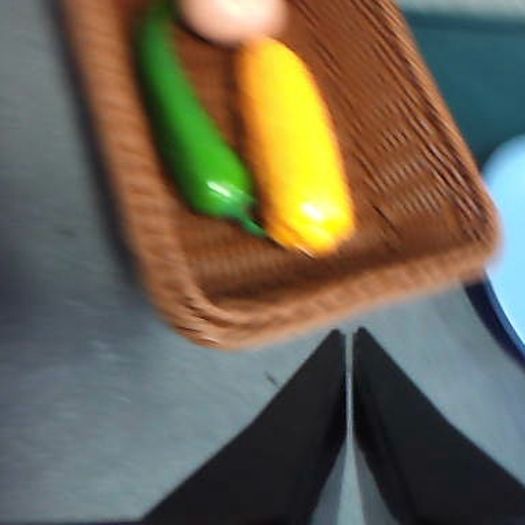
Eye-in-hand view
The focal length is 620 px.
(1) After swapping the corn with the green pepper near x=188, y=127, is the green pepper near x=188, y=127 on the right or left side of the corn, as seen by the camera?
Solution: right
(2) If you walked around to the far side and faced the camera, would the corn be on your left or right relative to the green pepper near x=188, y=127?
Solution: left
